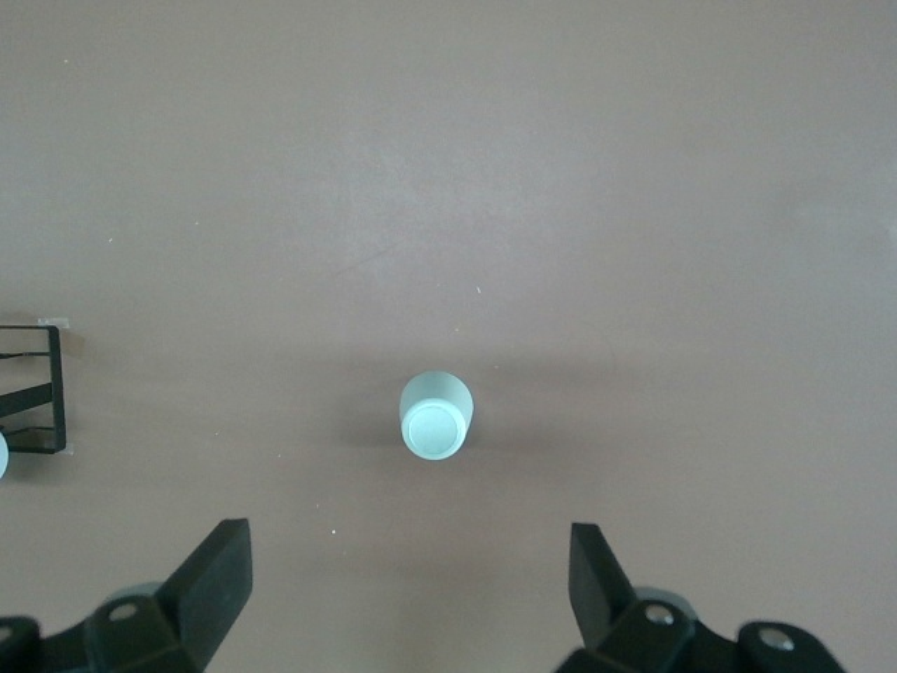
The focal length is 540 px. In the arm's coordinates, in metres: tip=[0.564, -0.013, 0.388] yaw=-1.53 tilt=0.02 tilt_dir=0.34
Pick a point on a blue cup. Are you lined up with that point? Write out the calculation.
Blue cup: at (437, 400)
Spot straight below the gripper: (440, 359)
Gap right in the image ≈ -0.001 m
Gap up in the image ≈ -0.025 m
Image right, in the arm's axes = (cos(yaw), sin(yaw)) = (cos(-1.53), sin(-1.53)) = (0.041, -0.999)
Image up, in the arm's axes = (-sin(yaw), cos(yaw)) = (0.999, 0.041)
Move = gap right × image right + gap up × image up = -0.001 × (0.041, -0.999) + (-0.025) × (0.999, 0.041) = (-0.025, 0.000) m
New position = tip + move = (0.564, -0.013) + (-0.025, 0.000) = (0.539, -0.013) m
Length of the move = √((-0.025)² + 0.000²) = 0.025 m
Lined up (within 0.02 m)? 0.025 ≥ 0.02, so no
